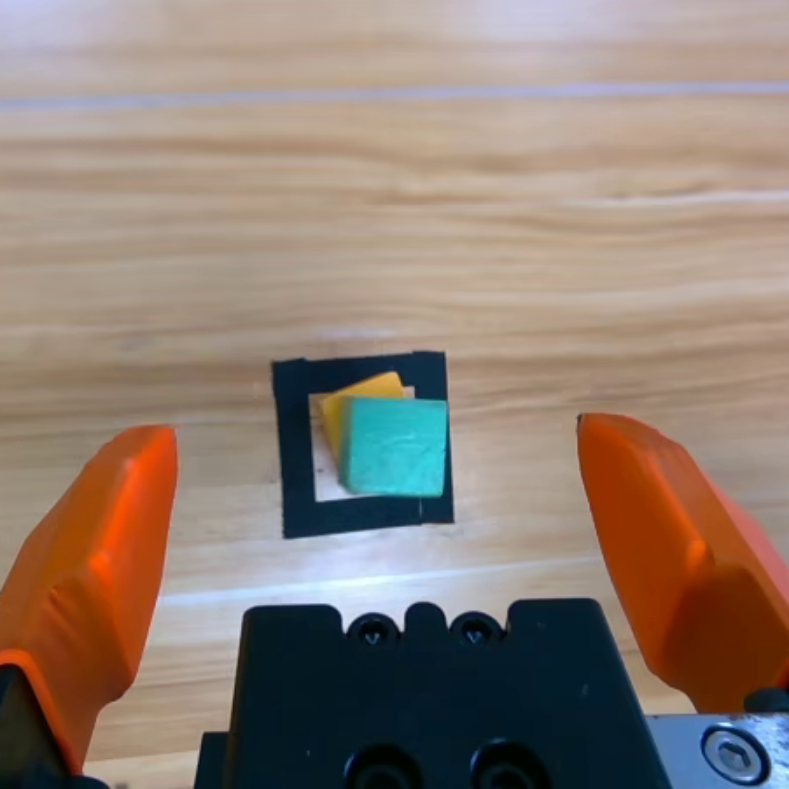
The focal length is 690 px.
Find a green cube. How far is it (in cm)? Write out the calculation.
Position in the image: (394, 448)
Endpoints: (343, 444), (444, 449)
Apparent size = √((444 − 343)² + (449 − 444)²) = 101 px
Physical size ≈ 4.2 cm
Depth = focal length × physical size ÷ apparent size = 690 × 4.2 ÷ 101 = 28.7 cm
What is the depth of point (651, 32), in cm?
41.7
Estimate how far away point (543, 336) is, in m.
0.414
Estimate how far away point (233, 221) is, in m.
0.396
